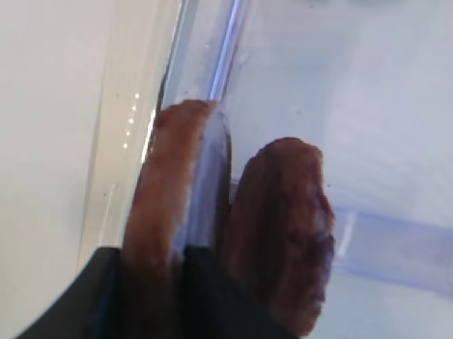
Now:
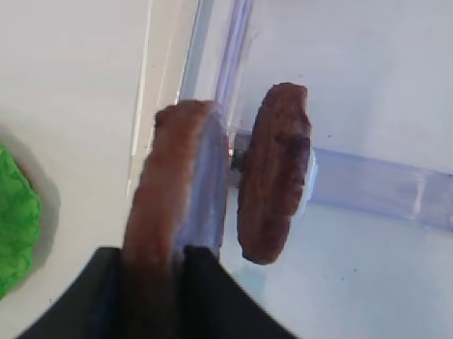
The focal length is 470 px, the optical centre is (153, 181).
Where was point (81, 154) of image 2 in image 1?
[21, 202]
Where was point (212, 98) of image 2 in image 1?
hidden
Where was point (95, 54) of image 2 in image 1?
[39, 75]
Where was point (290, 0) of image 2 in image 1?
[291, 18]
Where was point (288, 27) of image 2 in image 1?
[287, 52]
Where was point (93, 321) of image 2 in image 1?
on the gripper
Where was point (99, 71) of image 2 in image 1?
[44, 98]
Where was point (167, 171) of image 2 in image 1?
moved
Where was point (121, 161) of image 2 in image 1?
[73, 212]
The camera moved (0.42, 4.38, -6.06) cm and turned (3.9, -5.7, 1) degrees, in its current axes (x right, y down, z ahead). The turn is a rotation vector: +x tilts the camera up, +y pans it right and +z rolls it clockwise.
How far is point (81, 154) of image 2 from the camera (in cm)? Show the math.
Same point in image 1: (21, 202)
Lens distortion: small
With the camera's turn undone = (21, 202) rotated by (-3.9, 5.7, -1) degrees = (70, 235)
Parallax in y = 235 − 154 = 81 px
Pixels from centre = 235 − 181 = 54 px
Depth = (focal length × move down − pixels from centre × move ahead) / parallax = (470 × 4.38 − 54 × (-6.06)) / 81 = (2058.6 − (-327.24)) / 81 = 2385.84 / 81 = 29.5 cm
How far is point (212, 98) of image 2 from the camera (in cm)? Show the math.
Same point in image 1: hidden, so can't triangulate
Estimated depth ≈ 28.6 cm
